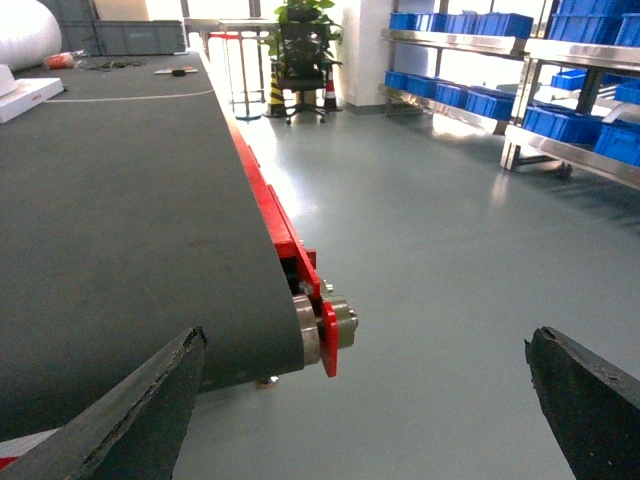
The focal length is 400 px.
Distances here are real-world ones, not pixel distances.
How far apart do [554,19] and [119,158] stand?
277.0 centimetres

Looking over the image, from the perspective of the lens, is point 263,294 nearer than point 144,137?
Yes

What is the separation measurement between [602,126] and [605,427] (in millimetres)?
3005

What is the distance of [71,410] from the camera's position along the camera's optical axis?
0.385 meters

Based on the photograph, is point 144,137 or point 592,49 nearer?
point 144,137

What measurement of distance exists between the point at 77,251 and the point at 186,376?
55.5 cm

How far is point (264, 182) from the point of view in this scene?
0.747 m

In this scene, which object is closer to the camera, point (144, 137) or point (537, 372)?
point (537, 372)

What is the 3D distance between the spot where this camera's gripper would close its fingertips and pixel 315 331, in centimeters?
36.0

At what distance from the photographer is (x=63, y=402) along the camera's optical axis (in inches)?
14.99

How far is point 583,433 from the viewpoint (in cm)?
8.3

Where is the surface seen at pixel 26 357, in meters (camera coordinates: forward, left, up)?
(0.388, 0.291, -0.105)

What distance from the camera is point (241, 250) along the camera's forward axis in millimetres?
552

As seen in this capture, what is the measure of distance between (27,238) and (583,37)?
9.435ft

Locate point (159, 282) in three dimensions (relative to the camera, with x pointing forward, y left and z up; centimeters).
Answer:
(48.9, 20.4, -4.1)

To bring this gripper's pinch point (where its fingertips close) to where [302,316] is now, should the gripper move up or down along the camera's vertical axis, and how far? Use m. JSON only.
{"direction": "down", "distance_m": 0.054}

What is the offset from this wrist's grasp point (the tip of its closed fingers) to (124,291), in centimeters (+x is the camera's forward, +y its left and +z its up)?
(37.1, 24.7, -2.7)

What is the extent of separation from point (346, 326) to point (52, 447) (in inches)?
16.29

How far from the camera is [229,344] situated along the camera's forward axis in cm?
42.3

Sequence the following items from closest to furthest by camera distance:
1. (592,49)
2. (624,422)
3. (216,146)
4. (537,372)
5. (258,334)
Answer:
(624,422) < (537,372) < (258,334) < (216,146) < (592,49)

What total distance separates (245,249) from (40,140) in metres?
0.801

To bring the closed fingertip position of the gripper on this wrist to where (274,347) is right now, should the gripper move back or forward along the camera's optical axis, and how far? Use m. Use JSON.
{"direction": "forward", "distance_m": 0.335}

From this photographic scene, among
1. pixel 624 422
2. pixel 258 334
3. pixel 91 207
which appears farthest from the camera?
pixel 91 207

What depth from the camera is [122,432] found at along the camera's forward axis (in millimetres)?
67

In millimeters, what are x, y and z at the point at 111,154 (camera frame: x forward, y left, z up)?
(913, 491, 216)

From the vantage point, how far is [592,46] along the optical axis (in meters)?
2.267

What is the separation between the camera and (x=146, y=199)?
0.704m
